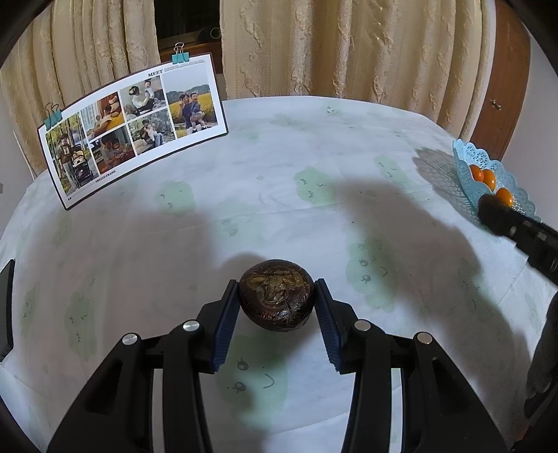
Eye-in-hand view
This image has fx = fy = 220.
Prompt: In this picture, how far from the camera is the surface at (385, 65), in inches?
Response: 18.3

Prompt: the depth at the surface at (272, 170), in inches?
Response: 9.6

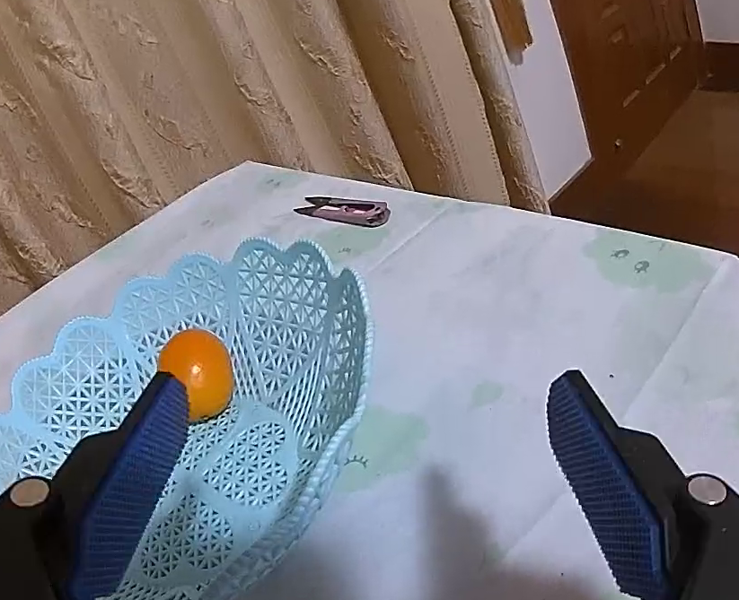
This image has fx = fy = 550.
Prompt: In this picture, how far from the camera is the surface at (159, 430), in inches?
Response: 3.9

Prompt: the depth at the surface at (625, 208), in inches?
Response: 58.8

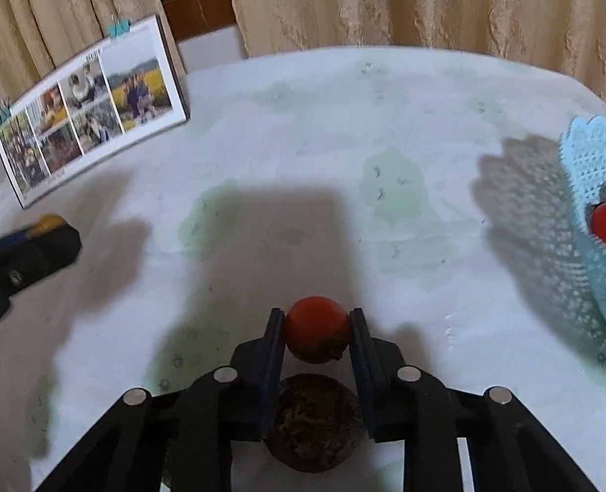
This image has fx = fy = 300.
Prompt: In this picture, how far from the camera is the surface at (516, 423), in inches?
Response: 2.0

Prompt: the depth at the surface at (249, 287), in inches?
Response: 6.2

